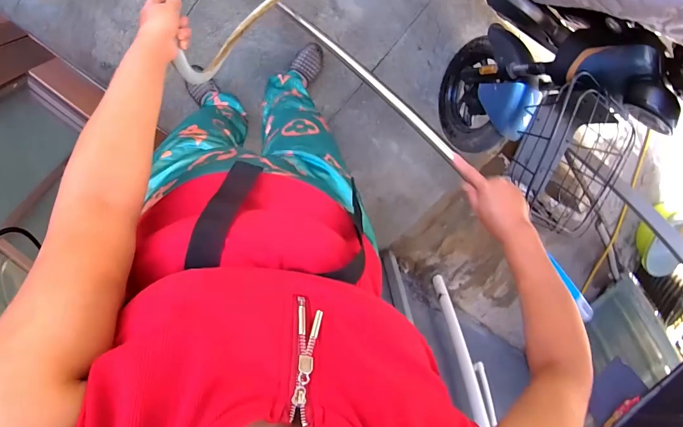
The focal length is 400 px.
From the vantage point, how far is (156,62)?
1.287ft

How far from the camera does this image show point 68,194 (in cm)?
28.1

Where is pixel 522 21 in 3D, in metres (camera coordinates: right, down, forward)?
(0.548, -0.502, 0.945)

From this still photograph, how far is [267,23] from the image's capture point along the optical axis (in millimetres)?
1079

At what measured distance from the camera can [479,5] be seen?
3.984ft

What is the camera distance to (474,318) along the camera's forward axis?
210.0 cm

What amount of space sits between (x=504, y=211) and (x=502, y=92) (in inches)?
23.95

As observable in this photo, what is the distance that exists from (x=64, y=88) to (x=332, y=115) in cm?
92.4

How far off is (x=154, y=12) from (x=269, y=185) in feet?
0.88

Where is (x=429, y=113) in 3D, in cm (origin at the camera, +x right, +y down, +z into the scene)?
(32.9, -34.5, 137.6)

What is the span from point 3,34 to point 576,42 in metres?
1.70

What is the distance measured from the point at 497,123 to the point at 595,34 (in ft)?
1.30

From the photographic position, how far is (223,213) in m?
0.35

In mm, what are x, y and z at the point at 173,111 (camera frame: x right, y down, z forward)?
(-542, -327, 1169)

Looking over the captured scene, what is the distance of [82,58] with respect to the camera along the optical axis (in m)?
1.06

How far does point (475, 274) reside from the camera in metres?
1.97

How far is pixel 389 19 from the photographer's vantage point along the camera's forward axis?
3.875 ft

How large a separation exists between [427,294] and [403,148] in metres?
0.71
